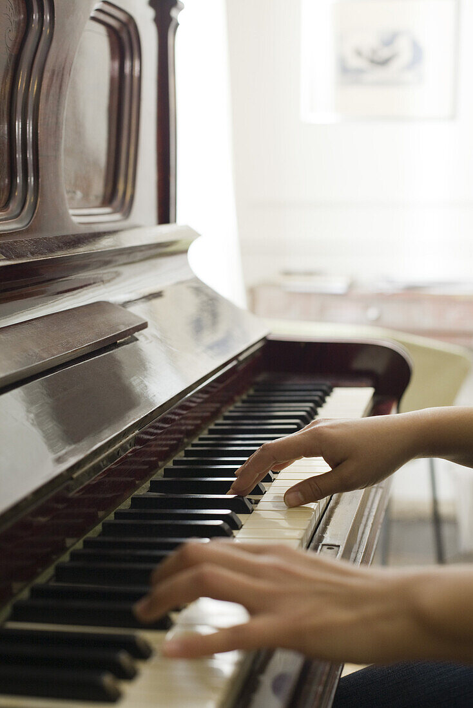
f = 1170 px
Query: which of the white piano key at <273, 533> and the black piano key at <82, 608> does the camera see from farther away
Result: the white piano key
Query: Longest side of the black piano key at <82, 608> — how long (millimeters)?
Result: roughly 93 mm
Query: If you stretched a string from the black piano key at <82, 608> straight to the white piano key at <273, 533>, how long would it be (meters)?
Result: roughly 0.183 m
